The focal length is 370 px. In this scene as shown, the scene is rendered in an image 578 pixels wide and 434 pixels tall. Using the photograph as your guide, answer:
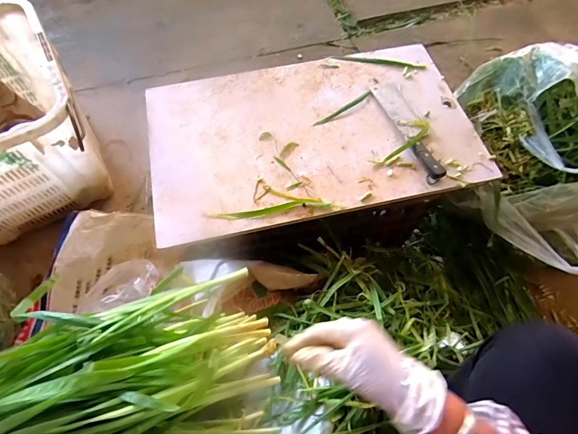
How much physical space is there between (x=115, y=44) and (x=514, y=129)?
1334 mm

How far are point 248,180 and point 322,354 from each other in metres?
0.433

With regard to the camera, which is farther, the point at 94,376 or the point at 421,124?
the point at 421,124

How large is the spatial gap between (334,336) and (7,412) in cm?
28.0

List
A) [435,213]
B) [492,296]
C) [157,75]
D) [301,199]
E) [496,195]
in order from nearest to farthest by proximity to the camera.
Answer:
[301,199], [496,195], [492,296], [435,213], [157,75]

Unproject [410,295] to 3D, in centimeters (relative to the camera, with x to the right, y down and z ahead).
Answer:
(26.0, 16.8, 79.9)

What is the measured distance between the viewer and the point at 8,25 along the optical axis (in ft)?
3.252

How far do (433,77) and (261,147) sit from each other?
452 millimetres

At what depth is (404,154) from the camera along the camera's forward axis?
753 mm

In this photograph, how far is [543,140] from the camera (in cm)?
84.3

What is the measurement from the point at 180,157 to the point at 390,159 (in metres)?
0.425

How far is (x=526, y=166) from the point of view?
88.0 centimetres

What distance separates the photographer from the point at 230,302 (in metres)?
0.776

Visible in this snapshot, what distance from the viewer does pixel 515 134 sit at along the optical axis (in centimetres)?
88.8

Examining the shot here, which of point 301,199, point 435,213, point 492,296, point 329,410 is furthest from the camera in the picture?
point 435,213

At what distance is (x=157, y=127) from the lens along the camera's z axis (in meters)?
0.787

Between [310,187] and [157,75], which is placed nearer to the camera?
[310,187]

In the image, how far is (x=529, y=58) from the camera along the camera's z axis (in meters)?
0.927

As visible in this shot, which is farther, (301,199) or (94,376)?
(301,199)

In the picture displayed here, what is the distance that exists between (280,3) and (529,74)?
1054 millimetres

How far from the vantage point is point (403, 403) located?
0.329 m

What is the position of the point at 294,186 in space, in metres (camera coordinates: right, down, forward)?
(0.010, -0.059, 0.719)

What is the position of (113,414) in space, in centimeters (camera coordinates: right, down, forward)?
(-13.8, 15.5, 29.2)
